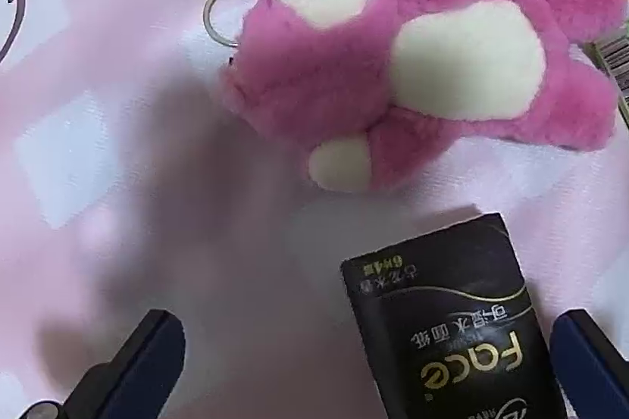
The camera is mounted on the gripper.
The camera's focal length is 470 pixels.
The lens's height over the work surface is 13cm.
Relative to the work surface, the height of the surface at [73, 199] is 0cm.
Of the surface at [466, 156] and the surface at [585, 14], the surface at [466, 156] is lower.
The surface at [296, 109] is 3cm above the work surface.
